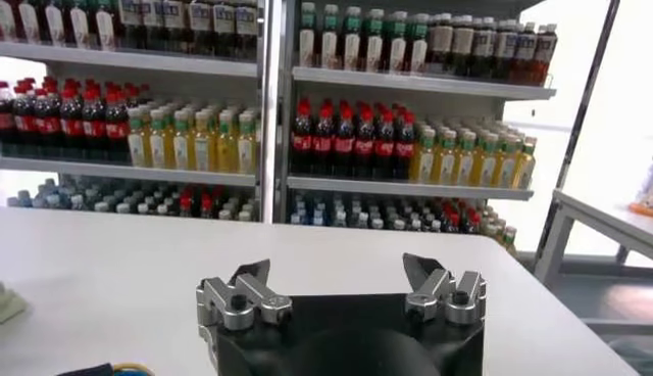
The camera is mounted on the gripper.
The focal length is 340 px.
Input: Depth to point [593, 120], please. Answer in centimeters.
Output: about 177.0 cm
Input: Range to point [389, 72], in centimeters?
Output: about 111.3 cm
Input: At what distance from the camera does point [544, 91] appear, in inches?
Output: about 43.9 in
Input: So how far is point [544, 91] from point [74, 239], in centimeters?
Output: about 132.5 cm
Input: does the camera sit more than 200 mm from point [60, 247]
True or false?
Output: true
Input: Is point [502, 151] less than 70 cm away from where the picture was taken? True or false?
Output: false
